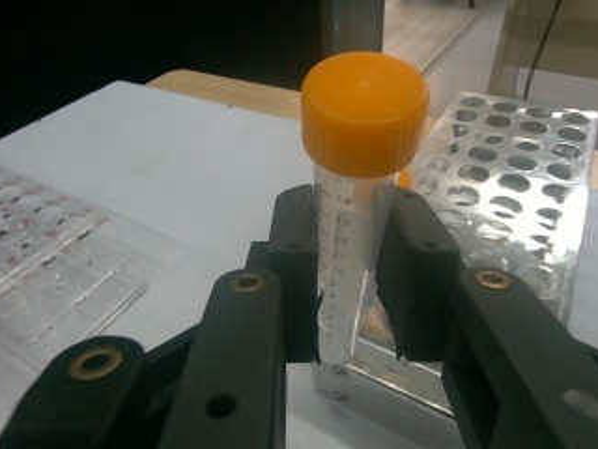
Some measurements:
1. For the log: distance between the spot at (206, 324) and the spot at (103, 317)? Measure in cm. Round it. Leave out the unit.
25
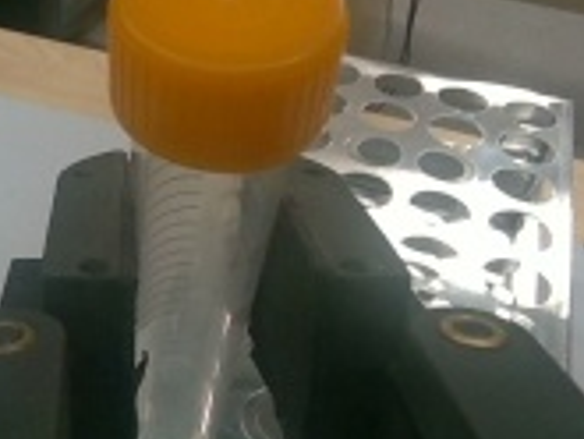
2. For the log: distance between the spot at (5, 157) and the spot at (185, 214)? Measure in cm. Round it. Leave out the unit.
31
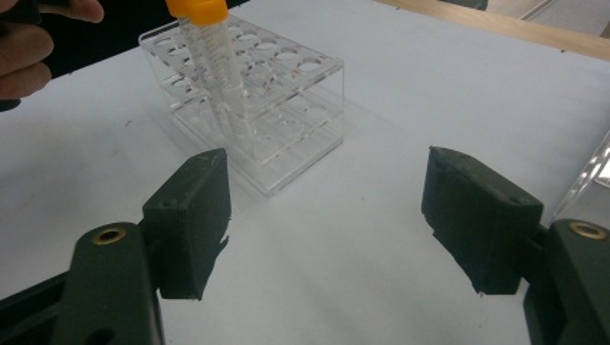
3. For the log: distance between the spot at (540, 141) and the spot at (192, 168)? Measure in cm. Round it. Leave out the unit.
26
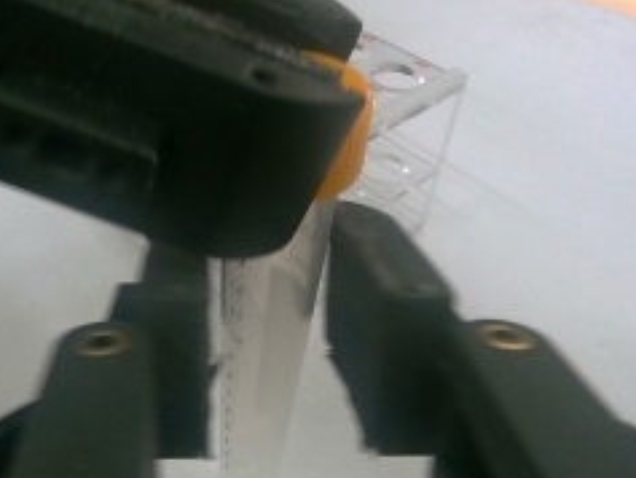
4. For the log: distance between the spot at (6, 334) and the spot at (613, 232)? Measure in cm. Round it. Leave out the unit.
25
